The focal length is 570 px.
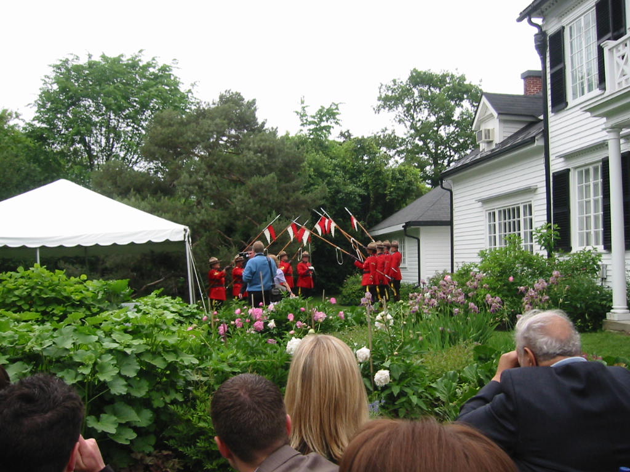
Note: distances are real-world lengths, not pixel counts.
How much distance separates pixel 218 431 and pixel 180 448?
174 cm

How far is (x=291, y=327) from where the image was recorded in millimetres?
6582

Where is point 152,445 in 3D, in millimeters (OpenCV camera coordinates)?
(-978, 1259, 3412)

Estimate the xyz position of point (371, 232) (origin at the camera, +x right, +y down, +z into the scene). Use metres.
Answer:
(2.78, -0.20, 28.03)

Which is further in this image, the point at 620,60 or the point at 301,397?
the point at 620,60

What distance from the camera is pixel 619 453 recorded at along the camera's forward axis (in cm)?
199

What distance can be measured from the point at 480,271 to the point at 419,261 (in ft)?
35.6

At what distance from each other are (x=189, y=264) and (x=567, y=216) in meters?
8.20

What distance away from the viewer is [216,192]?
73.3 ft

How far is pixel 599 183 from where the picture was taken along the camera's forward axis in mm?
11578

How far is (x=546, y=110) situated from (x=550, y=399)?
1250 cm

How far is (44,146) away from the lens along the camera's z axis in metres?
33.8

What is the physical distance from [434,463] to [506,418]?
3.85 ft

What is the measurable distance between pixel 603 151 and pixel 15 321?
10.9 m

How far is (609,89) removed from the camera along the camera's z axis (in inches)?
366

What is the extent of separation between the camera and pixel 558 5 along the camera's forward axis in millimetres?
12648

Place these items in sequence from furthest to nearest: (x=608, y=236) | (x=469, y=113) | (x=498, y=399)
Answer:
1. (x=469, y=113)
2. (x=608, y=236)
3. (x=498, y=399)

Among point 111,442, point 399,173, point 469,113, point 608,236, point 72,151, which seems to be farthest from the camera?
point 469,113

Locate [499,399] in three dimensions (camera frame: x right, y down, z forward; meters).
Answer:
(0.67, 0.59, 2.05)

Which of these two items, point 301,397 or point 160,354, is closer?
point 301,397

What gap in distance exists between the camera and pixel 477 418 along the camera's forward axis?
207 centimetres

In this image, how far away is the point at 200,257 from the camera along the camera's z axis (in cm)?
2033

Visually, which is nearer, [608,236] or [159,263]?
[608,236]
